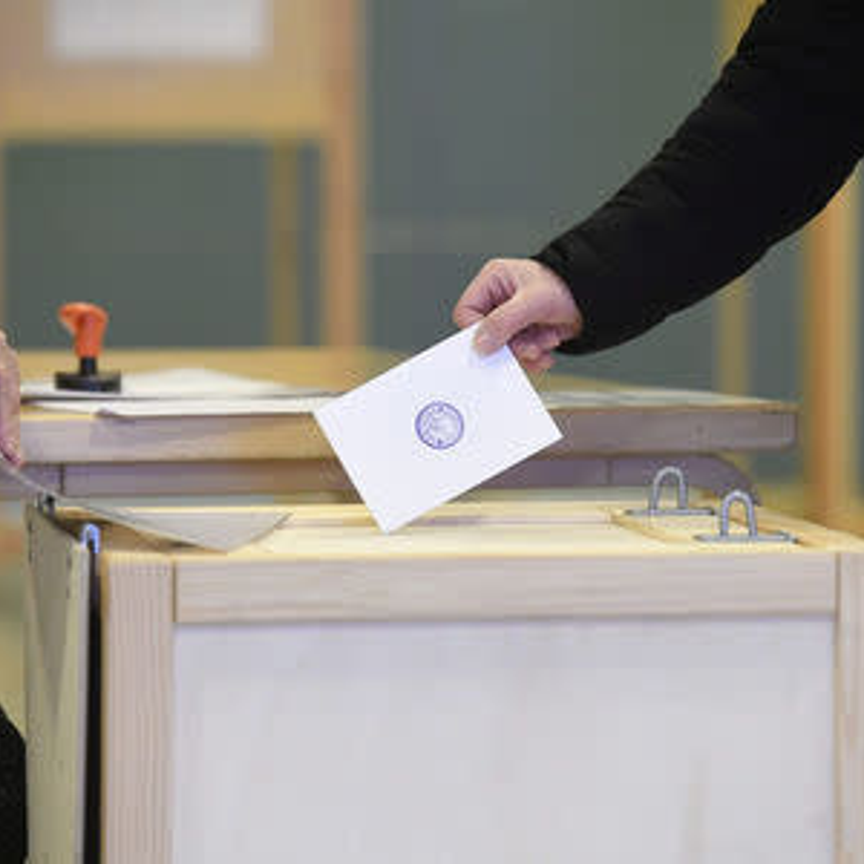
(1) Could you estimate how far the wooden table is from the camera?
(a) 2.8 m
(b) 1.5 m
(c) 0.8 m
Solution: (a) 2.8 m
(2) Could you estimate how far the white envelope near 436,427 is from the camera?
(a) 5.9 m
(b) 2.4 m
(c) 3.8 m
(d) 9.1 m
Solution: (b) 2.4 m
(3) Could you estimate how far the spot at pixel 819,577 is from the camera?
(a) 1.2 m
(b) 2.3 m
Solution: (b) 2.3 m
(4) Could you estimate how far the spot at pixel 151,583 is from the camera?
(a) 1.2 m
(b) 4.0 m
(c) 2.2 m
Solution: (c) 2.2 m
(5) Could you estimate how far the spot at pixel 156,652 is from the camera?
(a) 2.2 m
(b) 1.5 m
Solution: (a) 2.2 m
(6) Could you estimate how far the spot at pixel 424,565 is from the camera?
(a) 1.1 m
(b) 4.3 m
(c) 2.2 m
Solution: (c) 2.2 m
